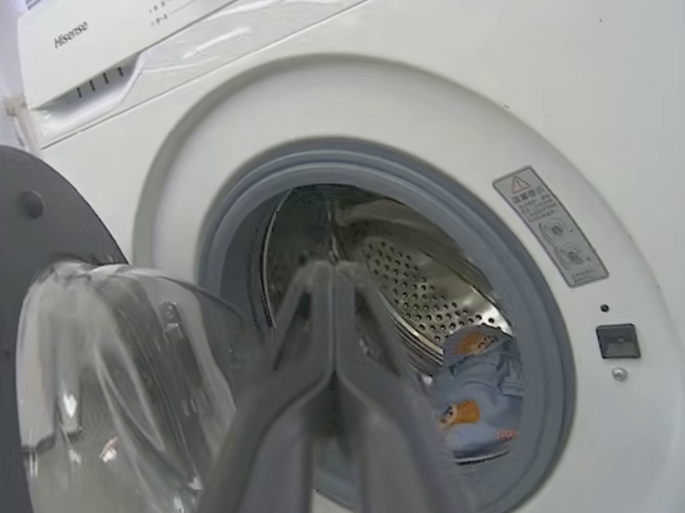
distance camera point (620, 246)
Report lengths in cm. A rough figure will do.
34 cm
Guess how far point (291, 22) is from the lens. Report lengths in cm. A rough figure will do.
38 cm
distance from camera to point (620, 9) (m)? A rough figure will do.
0.28 m
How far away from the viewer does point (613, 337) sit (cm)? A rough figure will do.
36 cm
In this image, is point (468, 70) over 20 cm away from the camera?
Yes
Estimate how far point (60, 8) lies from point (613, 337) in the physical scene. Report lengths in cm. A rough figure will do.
51 cm
